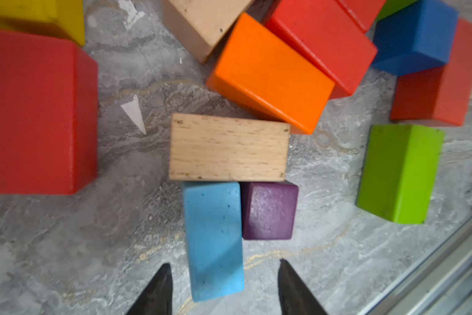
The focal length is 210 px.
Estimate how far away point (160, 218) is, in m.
0.122
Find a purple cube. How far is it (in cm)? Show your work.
Location: (268, 210)
Opposite edges: (269, 182), (271, 240)
Apparent span = sqrt((271 - 269)^2 + (240 - 182)^2) = 58 px
True span: about 3.0 cm
Distance = focal length * true span / apparent span = 210 * 3.0 / 58 = 10.9 cm
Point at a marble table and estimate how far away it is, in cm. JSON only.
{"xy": [31, 251], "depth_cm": 10.7}
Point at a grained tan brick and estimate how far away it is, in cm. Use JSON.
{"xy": [229, 148], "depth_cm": 9.7}
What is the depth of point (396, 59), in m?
0.130
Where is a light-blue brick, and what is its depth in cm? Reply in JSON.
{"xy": [212, 238], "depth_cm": 10.1}
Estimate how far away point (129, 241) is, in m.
0.119
